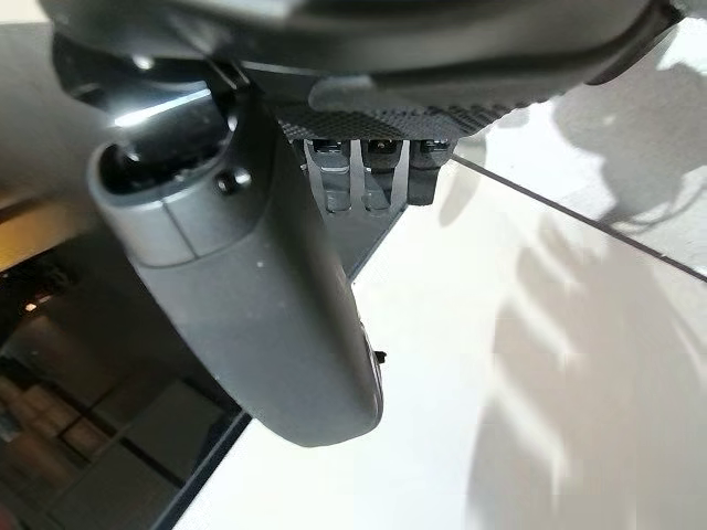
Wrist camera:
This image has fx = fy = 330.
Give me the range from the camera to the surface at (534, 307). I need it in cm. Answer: Roughly 42.6 cm.
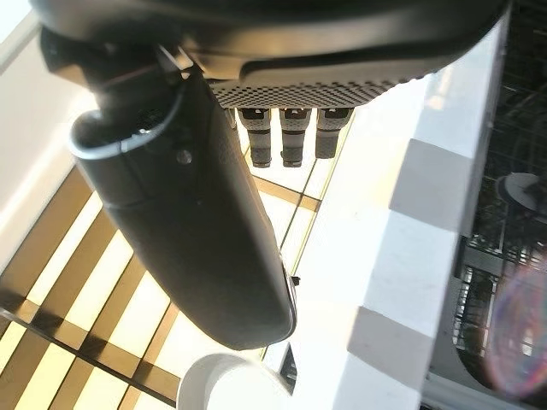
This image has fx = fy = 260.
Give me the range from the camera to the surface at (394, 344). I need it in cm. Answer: Roughly 14.6 cm.
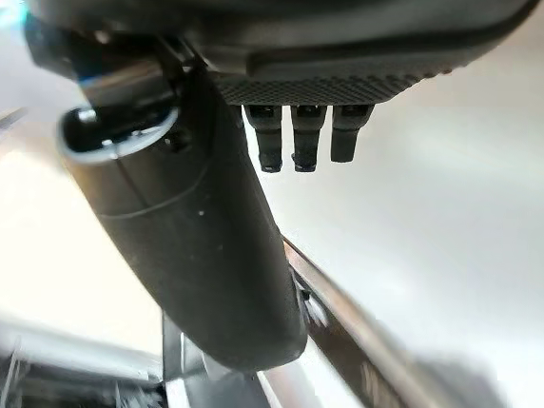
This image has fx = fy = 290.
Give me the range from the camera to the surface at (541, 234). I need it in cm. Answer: Roughly 18.4 cm.
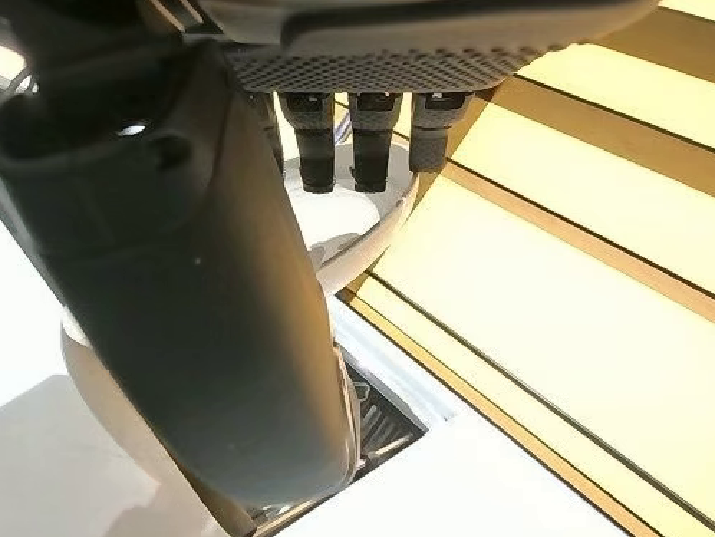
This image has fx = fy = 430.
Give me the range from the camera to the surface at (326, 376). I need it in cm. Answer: Roughly 8.2 cm.
